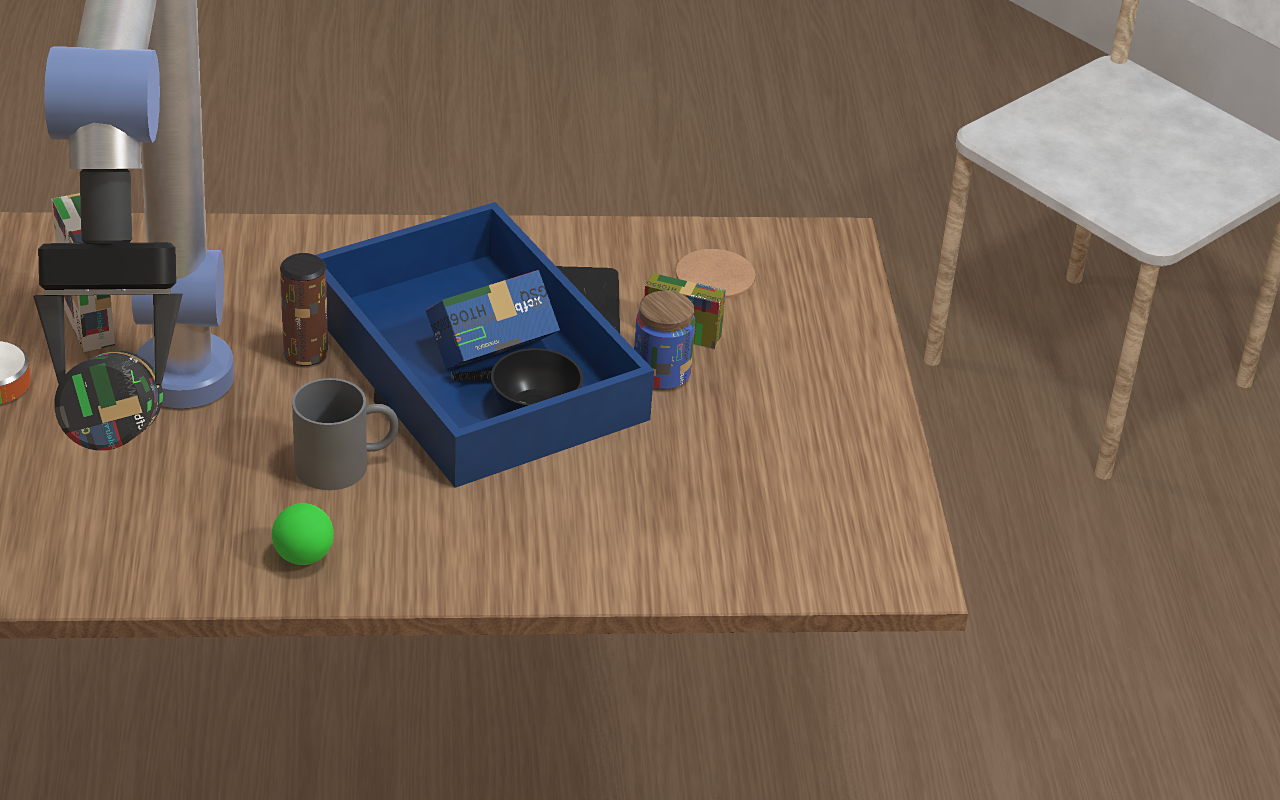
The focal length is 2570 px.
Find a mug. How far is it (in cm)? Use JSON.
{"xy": [334, 433], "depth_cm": 283.8}
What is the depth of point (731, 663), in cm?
381.2
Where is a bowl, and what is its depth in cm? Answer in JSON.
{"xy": [533, 377], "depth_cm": 303.8}
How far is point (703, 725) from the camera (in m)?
3.711
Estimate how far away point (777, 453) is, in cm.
298.4
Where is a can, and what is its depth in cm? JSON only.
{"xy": [304, 309], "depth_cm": 300.0}
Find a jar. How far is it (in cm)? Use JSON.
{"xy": [108, 400], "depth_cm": 237.9}
